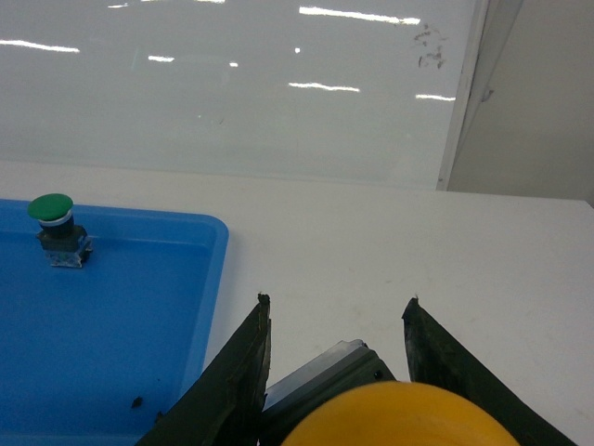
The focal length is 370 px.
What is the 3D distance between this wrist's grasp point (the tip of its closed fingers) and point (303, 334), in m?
0.29

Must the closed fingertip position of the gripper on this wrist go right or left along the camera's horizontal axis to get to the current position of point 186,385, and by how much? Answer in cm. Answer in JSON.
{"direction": "left", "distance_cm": 10.2}

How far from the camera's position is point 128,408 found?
298 millimetres

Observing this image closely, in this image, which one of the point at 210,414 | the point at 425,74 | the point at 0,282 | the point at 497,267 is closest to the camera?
the point at 210,414

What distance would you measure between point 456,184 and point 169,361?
54.1 cm

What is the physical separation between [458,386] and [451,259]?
44.9 centimetres

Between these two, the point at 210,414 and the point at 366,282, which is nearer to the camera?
the point at 210,414

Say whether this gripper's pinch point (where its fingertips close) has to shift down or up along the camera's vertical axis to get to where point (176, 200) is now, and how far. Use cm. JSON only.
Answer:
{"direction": "up", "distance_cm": 6.9}

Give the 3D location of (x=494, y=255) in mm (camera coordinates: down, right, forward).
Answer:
(29, 260, 507)

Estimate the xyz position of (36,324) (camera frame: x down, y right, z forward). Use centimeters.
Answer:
(8.5, -25.0, 34.7)

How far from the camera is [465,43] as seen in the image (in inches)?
21.58

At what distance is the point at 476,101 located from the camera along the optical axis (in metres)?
0.57

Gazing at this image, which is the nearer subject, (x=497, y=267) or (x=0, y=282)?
(x=0, y=282)

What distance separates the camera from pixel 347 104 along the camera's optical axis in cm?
56.5

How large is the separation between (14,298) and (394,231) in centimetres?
44.5

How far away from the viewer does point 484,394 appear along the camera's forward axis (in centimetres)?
6.9

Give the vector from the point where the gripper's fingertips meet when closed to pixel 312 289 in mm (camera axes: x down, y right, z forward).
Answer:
(40, 0, 320)

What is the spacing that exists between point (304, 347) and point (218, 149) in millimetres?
351

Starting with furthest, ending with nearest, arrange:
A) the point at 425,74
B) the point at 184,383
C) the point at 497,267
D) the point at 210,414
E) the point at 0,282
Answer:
the point at 425,74
the point at 497,267
the point at 0,282
the point at 184,383
the point at 210,414

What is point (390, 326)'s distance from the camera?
1.301ft

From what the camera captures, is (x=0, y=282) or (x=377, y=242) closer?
(x=0, y=282)

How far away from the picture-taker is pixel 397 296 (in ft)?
1.41

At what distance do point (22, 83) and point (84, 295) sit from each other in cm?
35.7

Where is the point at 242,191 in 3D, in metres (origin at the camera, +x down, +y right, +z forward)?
(-0.062, -0.091, 0.549)

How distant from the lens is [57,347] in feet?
1.09

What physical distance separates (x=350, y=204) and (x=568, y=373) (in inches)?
12.82

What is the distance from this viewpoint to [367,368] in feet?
0.31
